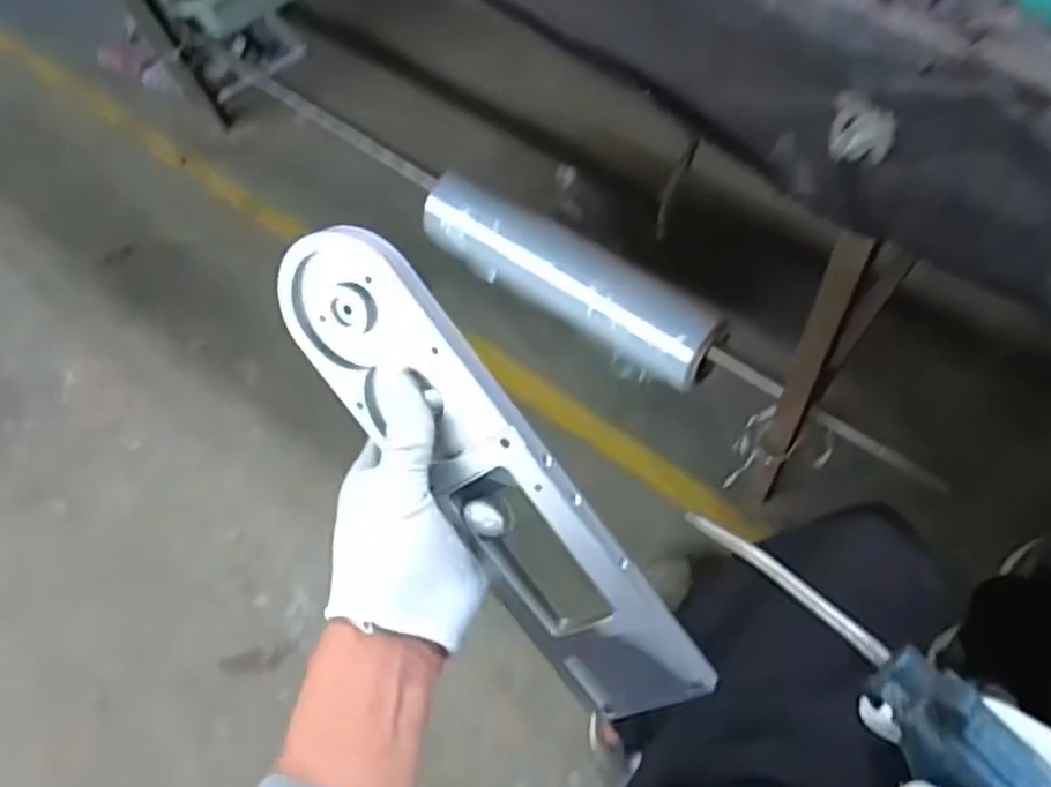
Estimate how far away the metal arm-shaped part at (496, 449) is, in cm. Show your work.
Edge pixels: (303, 237), (658, 707)
Real size: about 30.6 cm
Size in the image = sqrt((658 - 303)^2 + (707 - 237)^2) = 589 px
Focal length: about 780 px
Distance from the camera = focal length * real size / size in the image = 780 * 30.6 / 589 = 40.5 cm
